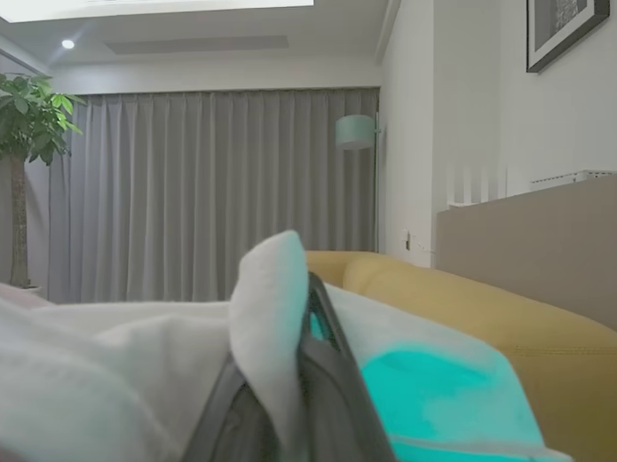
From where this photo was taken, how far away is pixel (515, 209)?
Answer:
roughly 1.08 m
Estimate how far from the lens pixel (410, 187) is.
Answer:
roughly 2.35 m
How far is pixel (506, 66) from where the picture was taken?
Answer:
roughly 1.86 m
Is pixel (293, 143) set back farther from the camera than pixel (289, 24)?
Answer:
yes
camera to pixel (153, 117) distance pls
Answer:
roughly 4.03 m
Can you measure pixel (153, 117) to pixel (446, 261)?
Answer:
roughly 3.28 m
